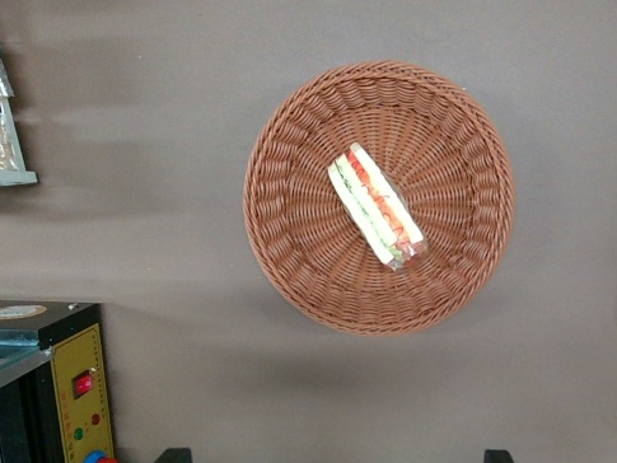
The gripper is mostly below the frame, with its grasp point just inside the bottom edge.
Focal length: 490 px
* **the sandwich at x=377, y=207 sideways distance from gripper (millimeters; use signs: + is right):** 13
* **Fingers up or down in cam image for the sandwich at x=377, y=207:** up
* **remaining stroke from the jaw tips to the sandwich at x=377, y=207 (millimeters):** 351
